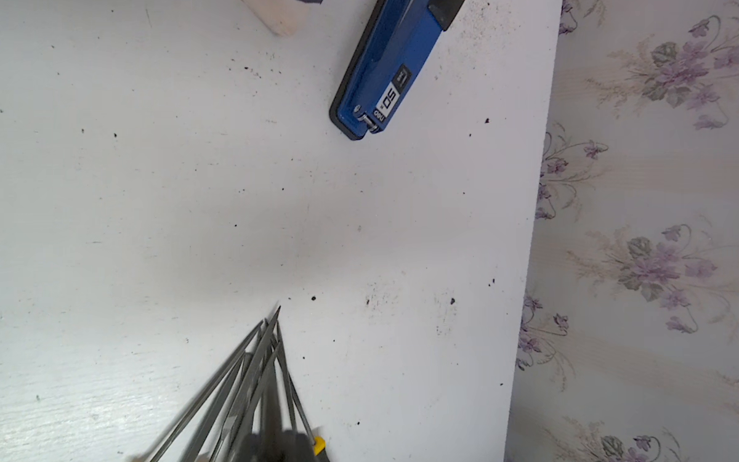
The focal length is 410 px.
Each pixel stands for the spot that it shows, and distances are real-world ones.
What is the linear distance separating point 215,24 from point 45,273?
17.1cm

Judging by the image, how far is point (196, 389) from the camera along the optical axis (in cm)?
26.9

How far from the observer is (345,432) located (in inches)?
15.01

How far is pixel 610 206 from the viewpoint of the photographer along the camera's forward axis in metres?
0.603

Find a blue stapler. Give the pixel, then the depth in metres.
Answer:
[403, 38], 0.309 metres

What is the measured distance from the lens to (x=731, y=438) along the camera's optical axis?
536 mm

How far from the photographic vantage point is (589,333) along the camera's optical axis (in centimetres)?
62.0

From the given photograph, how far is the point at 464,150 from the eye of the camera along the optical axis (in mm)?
452

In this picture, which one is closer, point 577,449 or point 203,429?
point 203,429

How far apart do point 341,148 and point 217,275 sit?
13.6 cm

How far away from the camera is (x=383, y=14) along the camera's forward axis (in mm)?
335

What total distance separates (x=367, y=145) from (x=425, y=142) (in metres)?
0.076

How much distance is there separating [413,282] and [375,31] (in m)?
0.217

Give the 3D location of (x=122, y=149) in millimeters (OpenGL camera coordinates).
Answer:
(-142, 44, -213)

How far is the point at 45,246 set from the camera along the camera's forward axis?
0.192 m

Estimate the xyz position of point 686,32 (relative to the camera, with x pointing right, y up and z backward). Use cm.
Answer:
(34.8, 21.3, -55.2)

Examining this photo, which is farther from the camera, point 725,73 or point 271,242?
point 725,73

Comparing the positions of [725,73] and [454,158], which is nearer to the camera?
[454,158]
